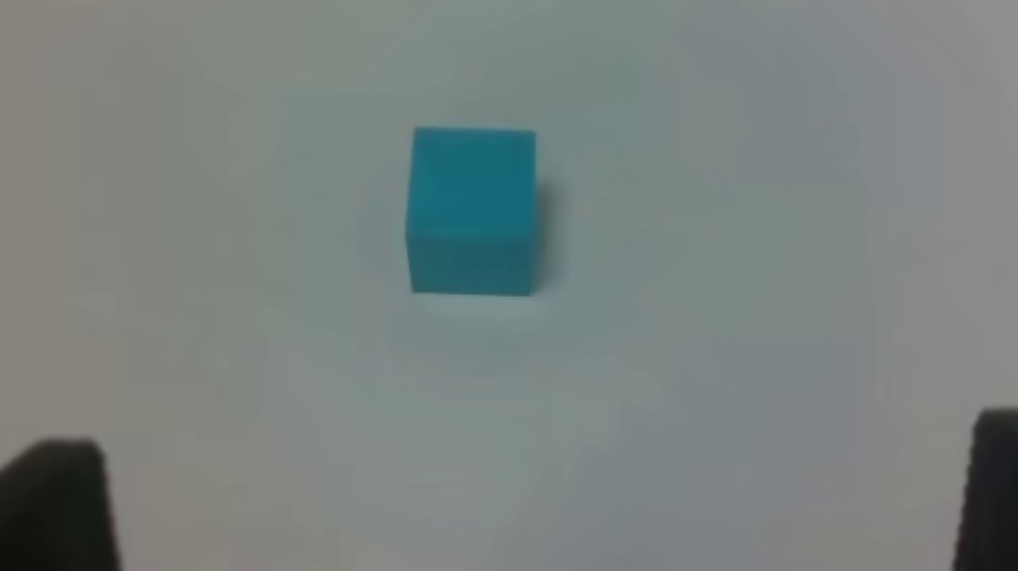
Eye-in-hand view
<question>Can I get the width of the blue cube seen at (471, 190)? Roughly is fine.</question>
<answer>About 4 centimetres</answer>
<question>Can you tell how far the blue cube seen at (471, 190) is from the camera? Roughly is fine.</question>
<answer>About 38 centimetres</answer>
